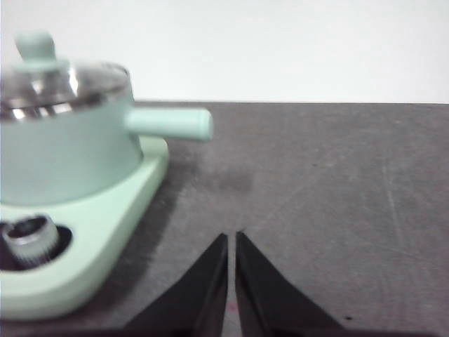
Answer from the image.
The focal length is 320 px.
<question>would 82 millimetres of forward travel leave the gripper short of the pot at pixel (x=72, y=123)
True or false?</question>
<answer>true</answer>
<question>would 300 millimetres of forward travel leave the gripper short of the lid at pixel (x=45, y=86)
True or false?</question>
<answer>false</answer>
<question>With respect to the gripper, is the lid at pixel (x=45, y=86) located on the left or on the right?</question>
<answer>To reach the lid at pixel (x=45, y=86), the hand has to go left.</answer>
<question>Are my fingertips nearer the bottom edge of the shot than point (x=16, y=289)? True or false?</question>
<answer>False.</answer>
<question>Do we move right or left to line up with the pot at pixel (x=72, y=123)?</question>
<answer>With the gripper as reference, the pot at pixel (x=72, y=123) sits to the left.</answer>
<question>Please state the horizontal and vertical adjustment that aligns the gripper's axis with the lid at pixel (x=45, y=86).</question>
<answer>The alignment correction needed for the lid at pixel (x=45, y=86) in the gripper's own frame is 171 millimetres left and 36 millimetres up.</answer>
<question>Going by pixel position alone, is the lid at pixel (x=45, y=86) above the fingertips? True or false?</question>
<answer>True.</answer>
